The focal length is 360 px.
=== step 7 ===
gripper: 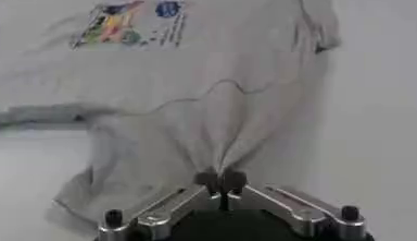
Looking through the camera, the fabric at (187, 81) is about 0.35 m away.
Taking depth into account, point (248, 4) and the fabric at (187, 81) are 0.19 m apart.
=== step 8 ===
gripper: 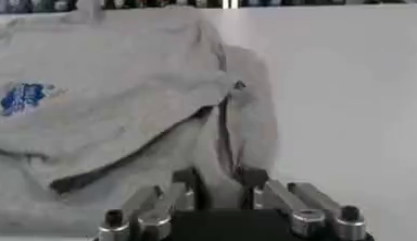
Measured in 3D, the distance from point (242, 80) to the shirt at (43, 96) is 0.18 m.
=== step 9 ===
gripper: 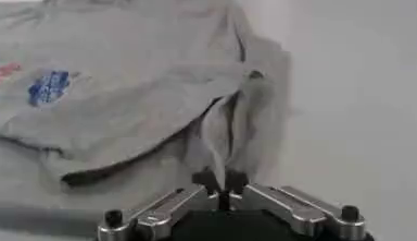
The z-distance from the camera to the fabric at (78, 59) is 0.37 m.
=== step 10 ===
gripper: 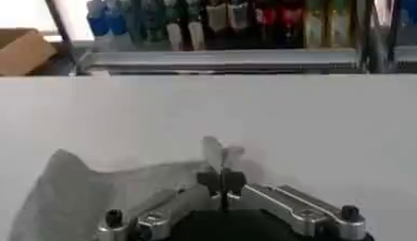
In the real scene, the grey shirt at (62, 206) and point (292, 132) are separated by 0.16 m, point to point.
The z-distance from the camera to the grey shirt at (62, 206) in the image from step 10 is 0.23 m.
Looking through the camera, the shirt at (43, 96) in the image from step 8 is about 0.33 m away.
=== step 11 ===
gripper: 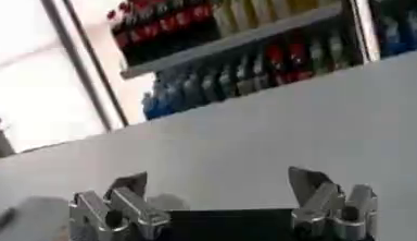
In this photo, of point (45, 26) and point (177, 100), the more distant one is point (45, 26).
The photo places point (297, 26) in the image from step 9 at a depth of 0.41 m.
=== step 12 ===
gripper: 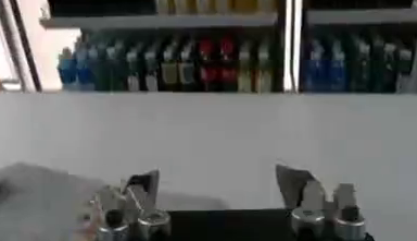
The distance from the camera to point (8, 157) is 0.45 m.
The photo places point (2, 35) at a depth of 2.11 m.
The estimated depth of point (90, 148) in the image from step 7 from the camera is 0.31 m.
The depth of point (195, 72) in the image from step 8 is 0.35 m.
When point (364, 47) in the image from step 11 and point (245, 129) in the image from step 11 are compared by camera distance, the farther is point (364, 47) in the image from step 11.
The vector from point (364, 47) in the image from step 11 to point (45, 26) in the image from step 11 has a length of 1.91 m.
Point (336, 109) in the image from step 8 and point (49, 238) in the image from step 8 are 0.23 m apart.
